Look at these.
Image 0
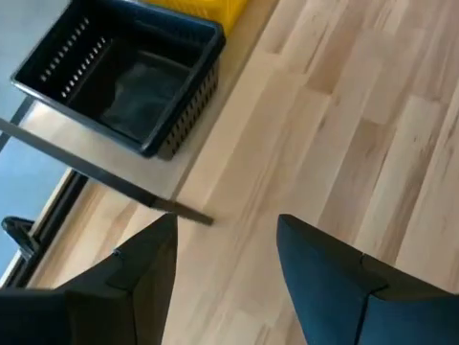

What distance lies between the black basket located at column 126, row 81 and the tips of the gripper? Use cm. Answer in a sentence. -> The gap is 23.1 cm.
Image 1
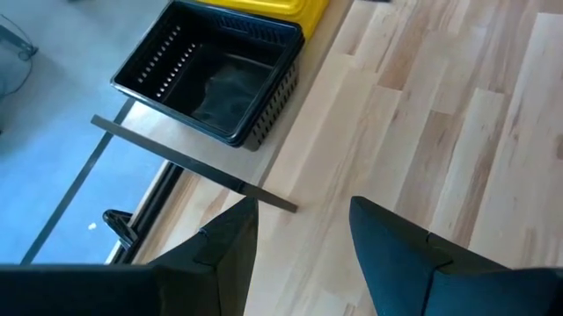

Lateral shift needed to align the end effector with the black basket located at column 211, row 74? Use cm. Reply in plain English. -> For the black basket located at column 211, row 74: 8.8 cm to the left.
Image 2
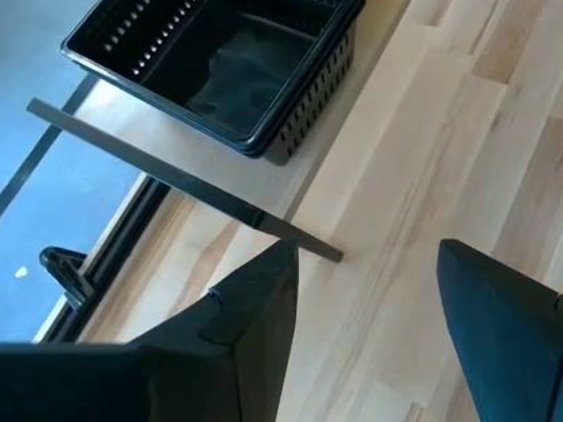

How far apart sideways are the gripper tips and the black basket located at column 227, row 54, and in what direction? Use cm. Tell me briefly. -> Something like 8.6 cm to the left.
